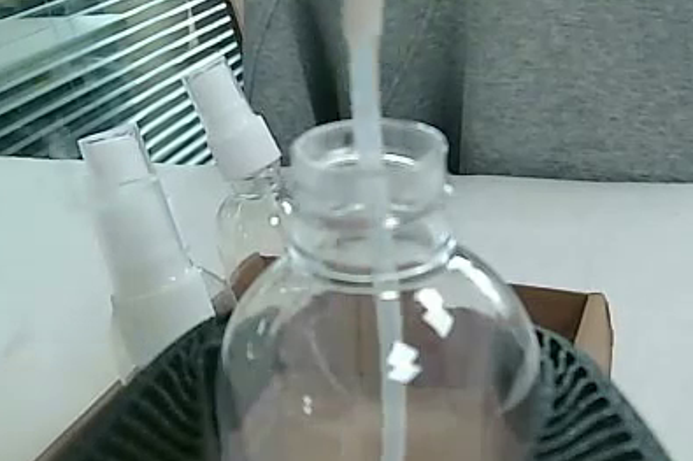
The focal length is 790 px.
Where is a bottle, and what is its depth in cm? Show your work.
Location: (307, 388)
Endpoints: (220, 372), (539, 372)
Apparent size = 539 - 220 = 319 px
Real size ≈ 4.4 cm
Distance = focal length * real size / apparent size = 790 * 4.4 / 319 = 10.9 cm
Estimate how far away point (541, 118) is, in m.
0.48
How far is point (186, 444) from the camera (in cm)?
9.8
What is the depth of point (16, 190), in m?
0.58
